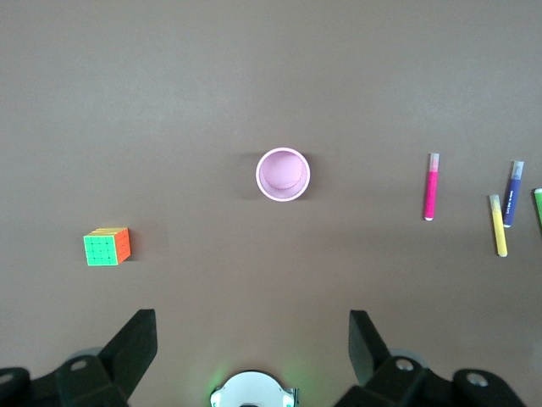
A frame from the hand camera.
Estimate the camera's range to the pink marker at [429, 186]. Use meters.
About 0.639 meters from the camera.
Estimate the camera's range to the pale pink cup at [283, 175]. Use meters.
About 0.636 meters from the camera.
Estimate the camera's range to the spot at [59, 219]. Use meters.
About 0.669 meters from the camera.
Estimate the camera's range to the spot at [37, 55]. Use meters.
About 0.605 meters from the camera.
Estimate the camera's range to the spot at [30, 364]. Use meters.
About 0.738 meters from the camera.
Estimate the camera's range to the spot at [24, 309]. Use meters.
About 0.711 meters from the camera.
